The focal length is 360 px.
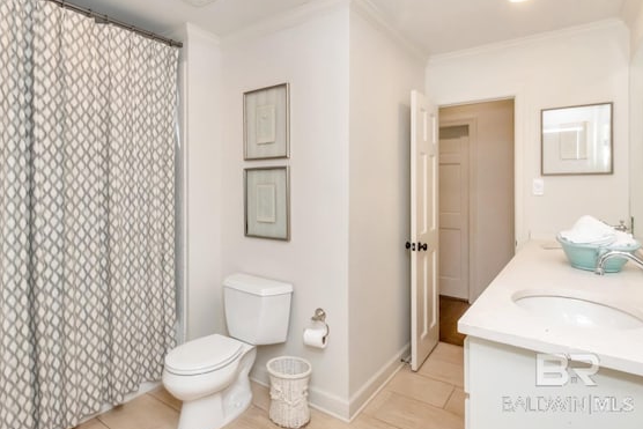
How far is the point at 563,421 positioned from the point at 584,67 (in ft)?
7.51

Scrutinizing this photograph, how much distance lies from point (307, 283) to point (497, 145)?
2.76m

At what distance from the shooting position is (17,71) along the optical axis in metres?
1.64

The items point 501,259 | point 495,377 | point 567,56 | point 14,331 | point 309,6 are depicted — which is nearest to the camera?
point 495,377

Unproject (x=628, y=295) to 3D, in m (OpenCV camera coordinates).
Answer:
(1.11, 0.29, 1.34)

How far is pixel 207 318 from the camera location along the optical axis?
252 cm

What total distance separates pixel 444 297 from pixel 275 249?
268 centimetres

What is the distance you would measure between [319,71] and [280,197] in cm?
78

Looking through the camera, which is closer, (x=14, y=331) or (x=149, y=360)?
(x=14, y=331)

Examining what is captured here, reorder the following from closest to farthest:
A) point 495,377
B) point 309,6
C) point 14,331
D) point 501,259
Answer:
point 495,377 < point 14,331 < point 309,6 < point 501,259

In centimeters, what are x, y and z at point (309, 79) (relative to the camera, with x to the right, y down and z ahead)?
(-7, -79, 206)

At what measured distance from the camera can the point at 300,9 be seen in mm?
2030

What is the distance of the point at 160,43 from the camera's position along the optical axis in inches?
86.8

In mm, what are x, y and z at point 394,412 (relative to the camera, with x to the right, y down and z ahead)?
(417, 1126, 2099)

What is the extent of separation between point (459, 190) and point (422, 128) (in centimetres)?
174

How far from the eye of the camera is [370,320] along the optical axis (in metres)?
2.23

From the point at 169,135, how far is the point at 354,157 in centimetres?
123

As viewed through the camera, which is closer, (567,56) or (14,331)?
(14,331)

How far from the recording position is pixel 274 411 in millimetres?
1998

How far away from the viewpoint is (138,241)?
2142 mm

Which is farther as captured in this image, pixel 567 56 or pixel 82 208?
pixel 567 56

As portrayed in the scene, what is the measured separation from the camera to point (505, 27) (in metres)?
2.35

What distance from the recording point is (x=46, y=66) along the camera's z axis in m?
1.71
